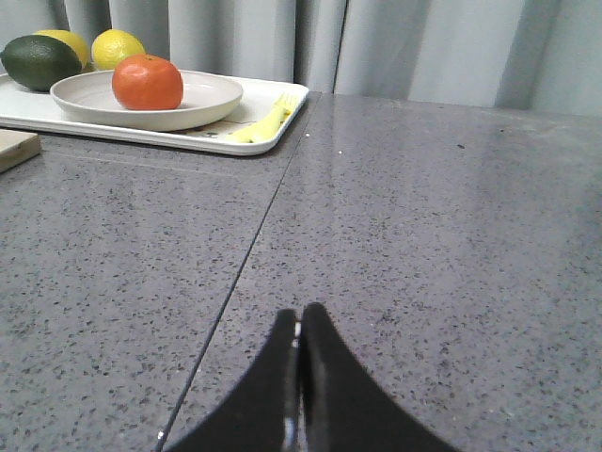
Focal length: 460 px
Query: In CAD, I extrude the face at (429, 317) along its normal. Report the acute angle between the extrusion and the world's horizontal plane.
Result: 90°
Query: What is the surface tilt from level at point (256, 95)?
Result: 2°
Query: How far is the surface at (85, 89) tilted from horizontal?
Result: 55°
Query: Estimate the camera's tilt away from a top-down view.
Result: 61°
